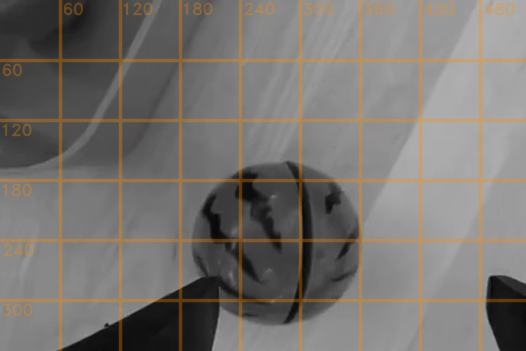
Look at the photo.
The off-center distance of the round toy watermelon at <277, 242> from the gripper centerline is 2.2 cm to the left.
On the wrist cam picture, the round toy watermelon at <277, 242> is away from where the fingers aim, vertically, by 0.5 cm up.
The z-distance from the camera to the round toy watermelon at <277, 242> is 12.7 cm.
